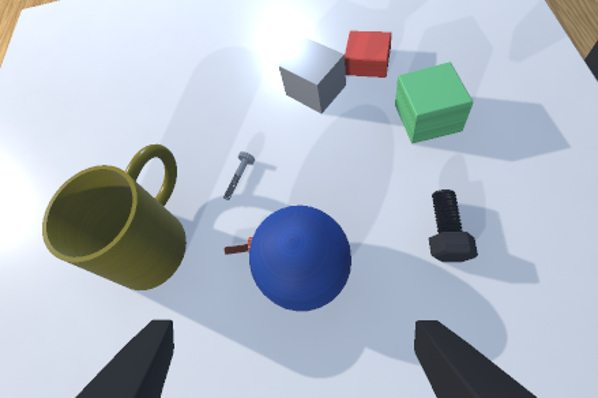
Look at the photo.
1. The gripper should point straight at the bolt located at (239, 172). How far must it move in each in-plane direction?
1.3 in left; 0.8 in up
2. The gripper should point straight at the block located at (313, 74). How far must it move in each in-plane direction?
1.1 in right; 3.9 in up
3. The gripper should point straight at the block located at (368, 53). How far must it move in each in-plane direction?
3.1 in right; 4.6 in up
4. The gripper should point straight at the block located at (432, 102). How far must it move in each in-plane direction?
4.4 in right; 3.1 in up
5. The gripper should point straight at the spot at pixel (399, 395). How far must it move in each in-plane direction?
2.8 in right; 3.6 in down
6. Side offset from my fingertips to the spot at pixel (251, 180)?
0.9 in left
